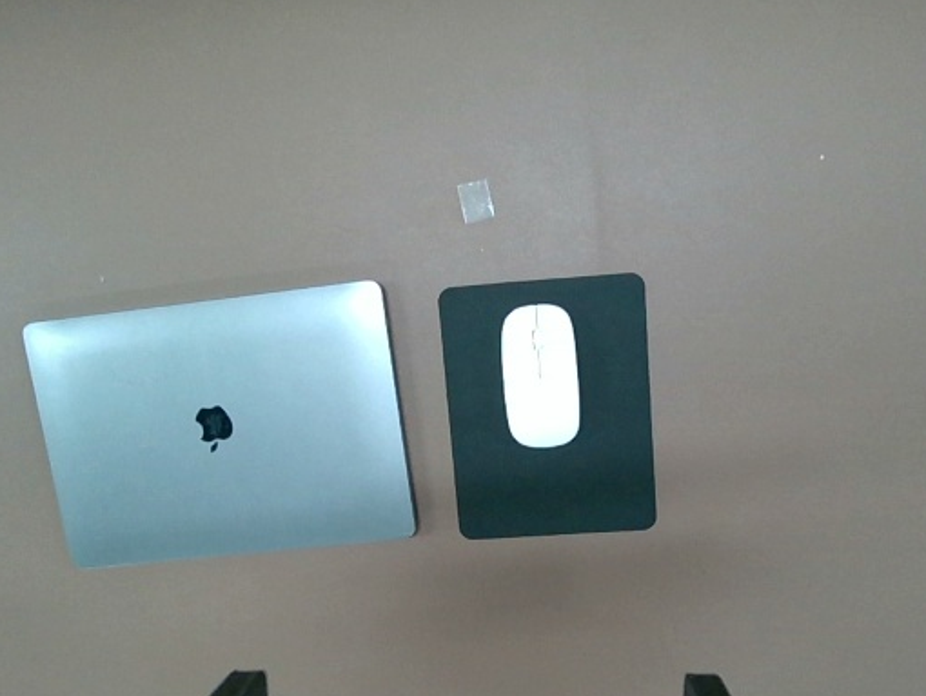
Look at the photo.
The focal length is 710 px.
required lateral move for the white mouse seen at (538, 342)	right
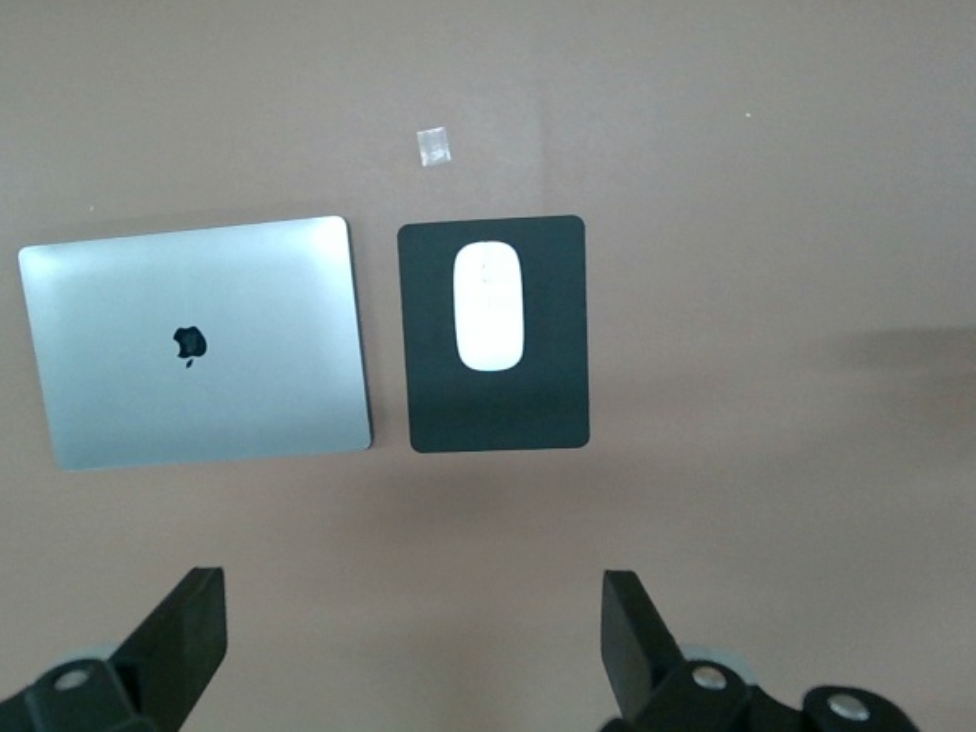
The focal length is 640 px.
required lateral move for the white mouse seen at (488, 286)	right
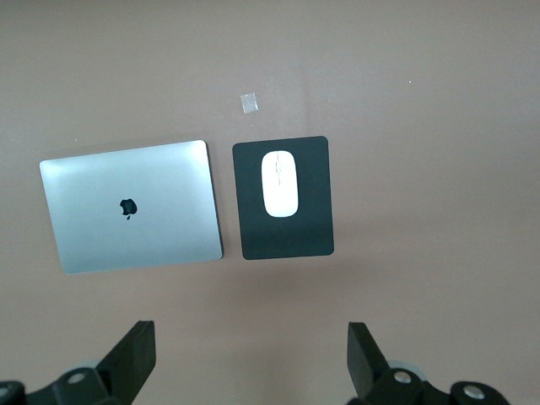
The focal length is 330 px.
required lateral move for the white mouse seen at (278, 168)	right
